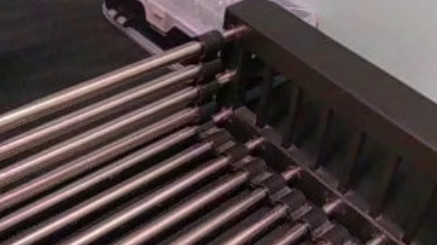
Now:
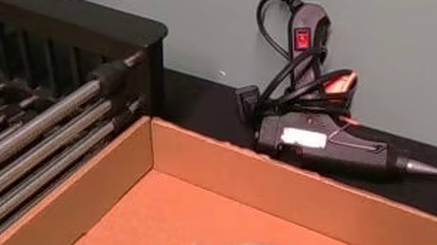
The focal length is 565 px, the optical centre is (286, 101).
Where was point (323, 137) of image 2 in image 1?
out of view
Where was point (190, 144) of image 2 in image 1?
out of view
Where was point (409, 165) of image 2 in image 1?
out of view
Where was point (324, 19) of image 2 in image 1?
out of view
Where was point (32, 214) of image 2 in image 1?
out of view
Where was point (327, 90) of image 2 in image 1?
out of view
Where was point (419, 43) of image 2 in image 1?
out of view
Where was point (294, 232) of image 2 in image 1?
out of view
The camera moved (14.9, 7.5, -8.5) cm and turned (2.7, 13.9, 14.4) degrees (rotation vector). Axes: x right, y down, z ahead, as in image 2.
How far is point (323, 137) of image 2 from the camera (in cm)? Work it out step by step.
Match in image 1: out of view, so can't triangulate
Depth ≈ 36.6 cm
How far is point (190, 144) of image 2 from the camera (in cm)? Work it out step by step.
Match in image 1: out of view, so can't triangulate
Depth ≈ 34.2 cm
